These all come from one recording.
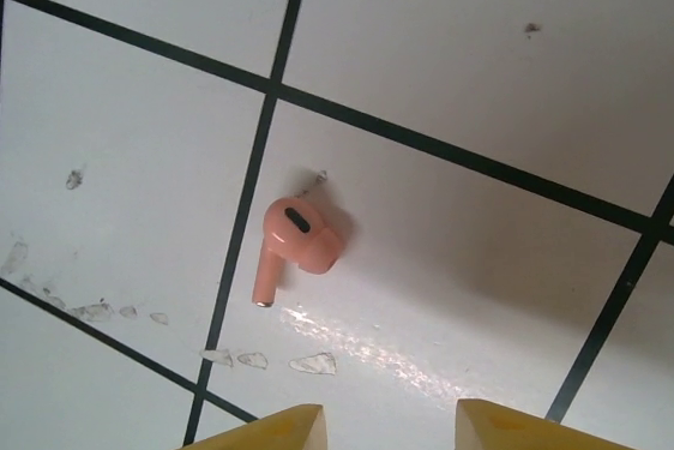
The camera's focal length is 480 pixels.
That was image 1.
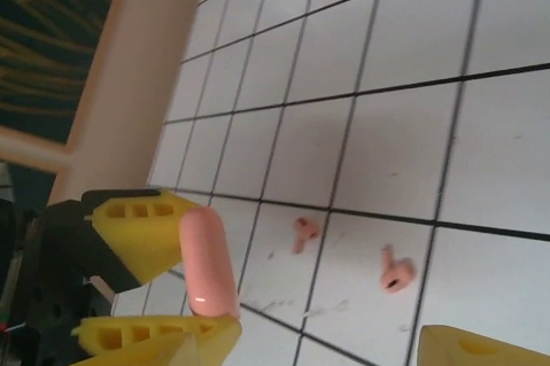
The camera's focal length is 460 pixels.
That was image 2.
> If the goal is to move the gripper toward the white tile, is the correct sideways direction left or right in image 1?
left
